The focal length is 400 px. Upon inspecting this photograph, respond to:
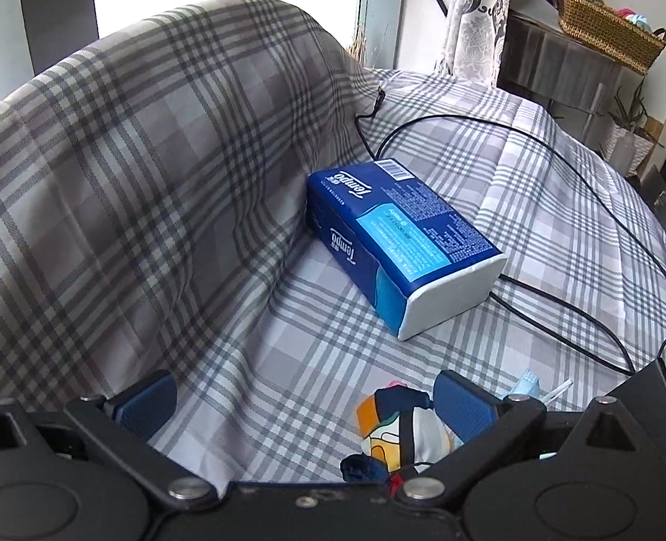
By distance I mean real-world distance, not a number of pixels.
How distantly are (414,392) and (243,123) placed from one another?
0.711 ft

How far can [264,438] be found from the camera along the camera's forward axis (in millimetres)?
239

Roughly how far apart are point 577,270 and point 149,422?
412mm

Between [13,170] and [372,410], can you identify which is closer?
[13,170]

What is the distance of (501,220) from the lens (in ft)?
1.345

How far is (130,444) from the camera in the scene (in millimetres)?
68

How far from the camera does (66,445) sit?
74 mm

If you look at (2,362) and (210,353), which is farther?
(210,353)

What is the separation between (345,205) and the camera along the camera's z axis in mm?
318

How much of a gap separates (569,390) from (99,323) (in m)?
0.336

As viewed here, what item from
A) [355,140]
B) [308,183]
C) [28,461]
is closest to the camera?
[28,461]

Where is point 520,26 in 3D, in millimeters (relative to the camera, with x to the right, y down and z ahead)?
(393, -499, 648)

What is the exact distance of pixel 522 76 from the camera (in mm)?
717

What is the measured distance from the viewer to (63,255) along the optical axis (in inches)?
6.72

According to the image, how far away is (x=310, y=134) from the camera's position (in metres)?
0.359

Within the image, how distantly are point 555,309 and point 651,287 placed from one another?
0.178 meters

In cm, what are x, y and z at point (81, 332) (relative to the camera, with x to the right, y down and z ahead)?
(-13.5, 3.3, 18.4)

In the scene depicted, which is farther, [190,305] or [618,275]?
[618,275]

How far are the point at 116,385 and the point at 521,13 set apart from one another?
35.84 inches

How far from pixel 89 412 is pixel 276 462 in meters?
0.176

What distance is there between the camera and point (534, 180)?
0.453m

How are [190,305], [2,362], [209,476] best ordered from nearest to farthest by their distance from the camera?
[2,362] → [209,476] → [190,305]

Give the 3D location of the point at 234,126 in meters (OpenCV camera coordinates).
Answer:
(-0.068, -0.102, 0.266)
